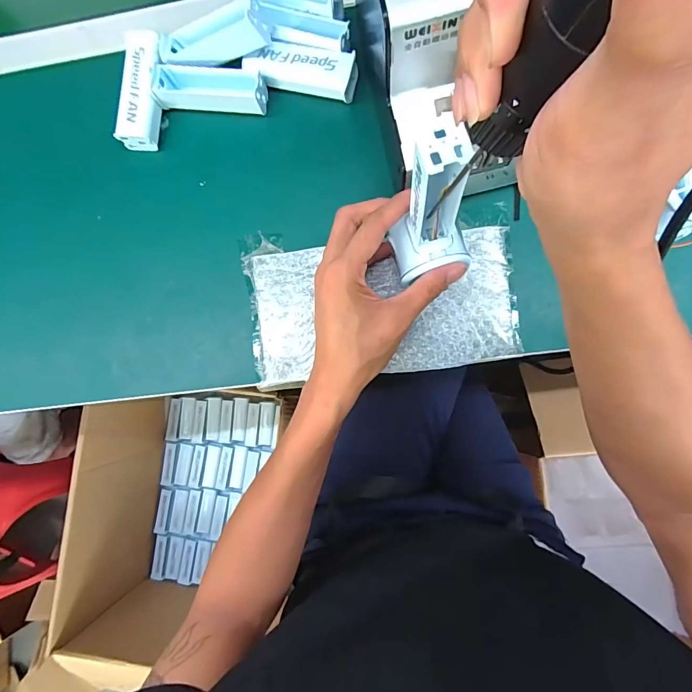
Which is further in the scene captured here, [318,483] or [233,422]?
[233,422]

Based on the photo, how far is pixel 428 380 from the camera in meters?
0.471

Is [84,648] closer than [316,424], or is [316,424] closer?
[316,424]

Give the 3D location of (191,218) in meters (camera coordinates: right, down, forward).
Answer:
(-0.147, -0.121, 0.389)

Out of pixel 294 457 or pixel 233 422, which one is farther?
pixel 233 422

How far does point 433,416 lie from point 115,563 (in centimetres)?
77.3

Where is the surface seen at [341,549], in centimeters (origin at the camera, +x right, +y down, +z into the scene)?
(-0.5, 20.9, 41.8)

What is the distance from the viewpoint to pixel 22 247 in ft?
1.444

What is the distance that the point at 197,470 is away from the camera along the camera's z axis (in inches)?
38.44

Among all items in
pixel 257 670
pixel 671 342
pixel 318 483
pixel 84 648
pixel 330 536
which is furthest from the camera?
pixel 84 648

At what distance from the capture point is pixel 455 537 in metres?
0.393

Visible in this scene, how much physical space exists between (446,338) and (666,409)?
16.9 centimetres

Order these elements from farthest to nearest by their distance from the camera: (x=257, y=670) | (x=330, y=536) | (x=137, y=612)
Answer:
(x=137, y=612) → (x=330, y=536) → (x=257, y=670)

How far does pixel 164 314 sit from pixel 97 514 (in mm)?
601

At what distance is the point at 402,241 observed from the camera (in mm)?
318

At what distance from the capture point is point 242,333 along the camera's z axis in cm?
37.6

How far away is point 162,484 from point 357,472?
70.9 centimetres

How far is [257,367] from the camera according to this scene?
0.370 meters

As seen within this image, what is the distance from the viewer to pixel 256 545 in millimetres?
335

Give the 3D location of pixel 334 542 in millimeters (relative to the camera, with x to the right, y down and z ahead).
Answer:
(-12, 214, 443)

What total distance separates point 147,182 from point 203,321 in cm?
15.0

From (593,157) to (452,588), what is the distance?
315 millimetres

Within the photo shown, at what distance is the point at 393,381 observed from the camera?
46.5cm
